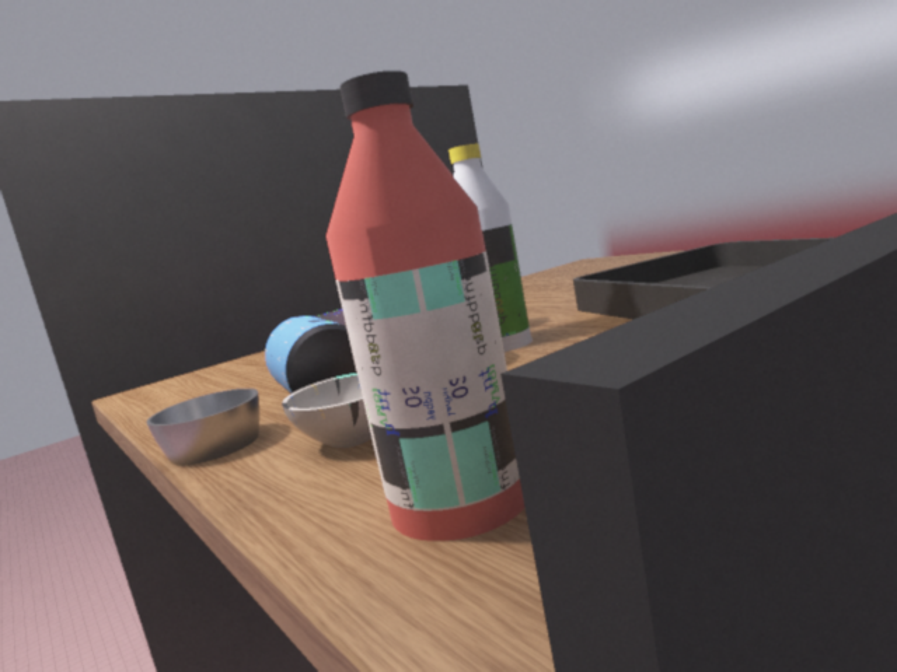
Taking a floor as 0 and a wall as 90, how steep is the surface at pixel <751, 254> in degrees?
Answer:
90°
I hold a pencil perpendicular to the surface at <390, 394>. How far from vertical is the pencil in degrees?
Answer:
90°
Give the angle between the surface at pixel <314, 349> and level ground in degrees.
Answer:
90°
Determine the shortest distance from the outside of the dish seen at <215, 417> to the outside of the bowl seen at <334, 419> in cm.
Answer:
4.3 cm
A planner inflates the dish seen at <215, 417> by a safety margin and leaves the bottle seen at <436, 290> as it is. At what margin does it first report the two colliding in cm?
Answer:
17.9 cm
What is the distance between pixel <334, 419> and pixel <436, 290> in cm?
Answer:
16.7 cm
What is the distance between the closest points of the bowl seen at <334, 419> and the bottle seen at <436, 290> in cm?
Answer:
7.1 cm
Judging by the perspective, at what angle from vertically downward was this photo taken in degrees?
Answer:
79°
